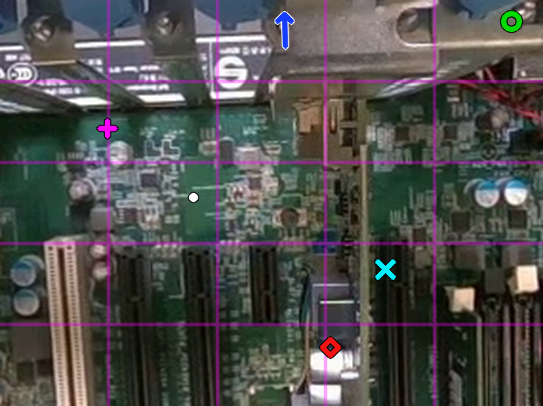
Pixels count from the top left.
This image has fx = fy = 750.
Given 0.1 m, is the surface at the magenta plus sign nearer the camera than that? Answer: No.
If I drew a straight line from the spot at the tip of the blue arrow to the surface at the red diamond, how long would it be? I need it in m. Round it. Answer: 0.06 m.
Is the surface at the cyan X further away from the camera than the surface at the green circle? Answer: Yes.
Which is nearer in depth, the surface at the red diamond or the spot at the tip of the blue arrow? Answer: The spot at the tip of the blue arrow.
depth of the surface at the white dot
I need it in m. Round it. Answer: 0.24 m.
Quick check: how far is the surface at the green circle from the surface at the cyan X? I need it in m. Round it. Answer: 0.12 m.
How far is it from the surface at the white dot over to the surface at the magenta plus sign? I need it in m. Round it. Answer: 0.03 m.
